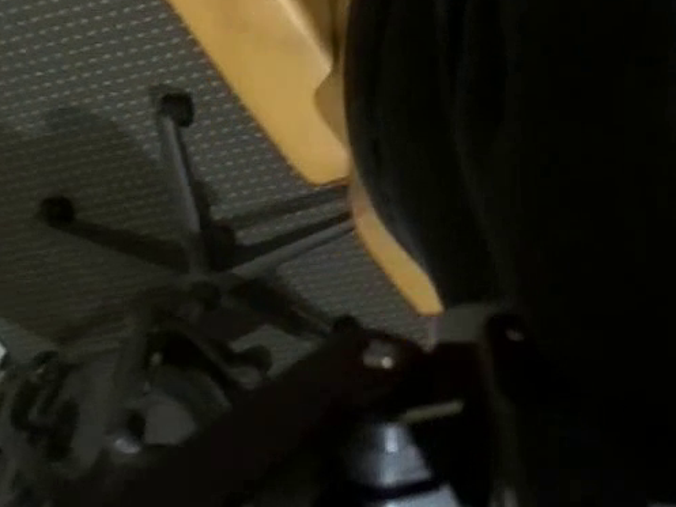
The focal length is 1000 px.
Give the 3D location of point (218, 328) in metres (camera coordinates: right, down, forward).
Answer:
(-0.187, 0.116, 1.593)

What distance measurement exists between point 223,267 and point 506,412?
1.63m

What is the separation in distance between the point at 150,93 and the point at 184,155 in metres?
0.12

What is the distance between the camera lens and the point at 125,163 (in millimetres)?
1760

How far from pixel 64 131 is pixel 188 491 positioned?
5.627 feet

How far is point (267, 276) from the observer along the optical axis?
5.670 feet

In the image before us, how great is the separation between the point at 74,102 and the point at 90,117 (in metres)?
0.04

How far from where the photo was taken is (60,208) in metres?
1.85

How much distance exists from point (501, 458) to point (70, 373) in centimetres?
143.1

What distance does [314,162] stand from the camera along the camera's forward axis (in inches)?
35.87

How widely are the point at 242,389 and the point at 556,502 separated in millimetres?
1340

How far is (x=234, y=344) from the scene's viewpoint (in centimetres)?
161.0

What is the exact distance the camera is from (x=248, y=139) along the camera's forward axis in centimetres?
166.2

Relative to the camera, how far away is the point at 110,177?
1.79 meters

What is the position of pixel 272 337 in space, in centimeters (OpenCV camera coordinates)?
(-11.0, 14.3, 172.6)

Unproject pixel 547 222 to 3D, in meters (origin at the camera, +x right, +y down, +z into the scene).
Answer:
(0.029, -0.004, 0.134)

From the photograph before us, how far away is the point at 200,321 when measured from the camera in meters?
1.58

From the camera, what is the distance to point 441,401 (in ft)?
0.40
